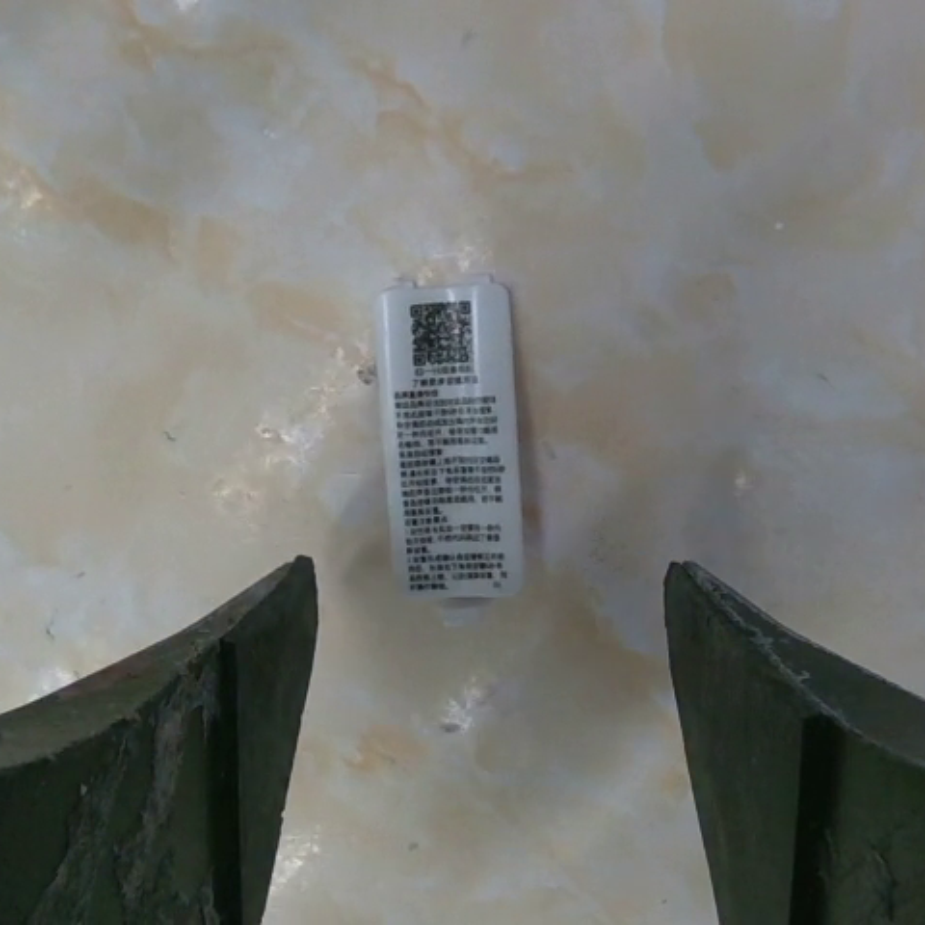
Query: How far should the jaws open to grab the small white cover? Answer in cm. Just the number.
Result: 2.5
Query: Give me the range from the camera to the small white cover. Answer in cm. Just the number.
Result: 15.2
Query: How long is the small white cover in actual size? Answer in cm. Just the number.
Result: 5.8
